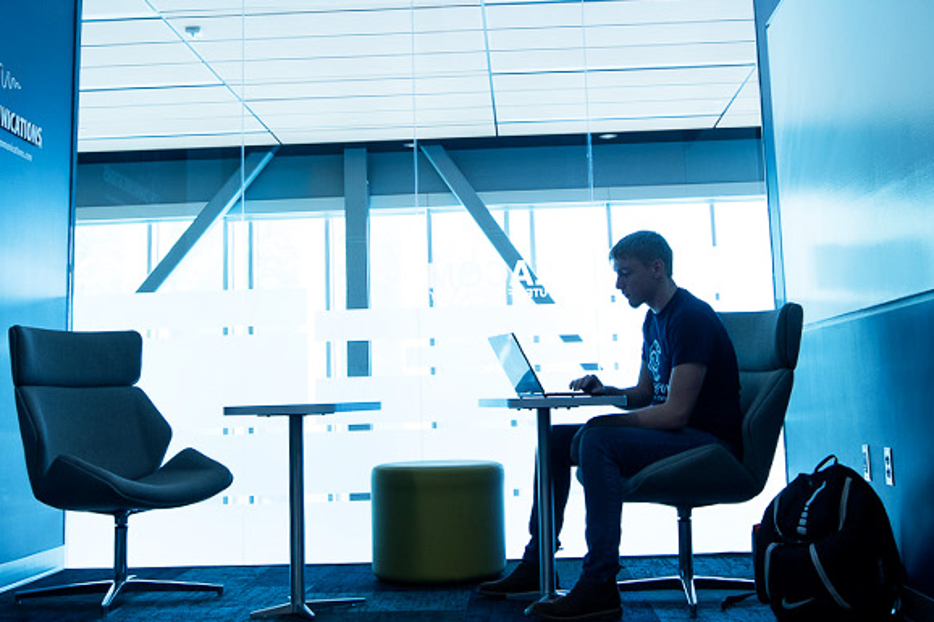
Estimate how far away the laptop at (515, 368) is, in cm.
466.0
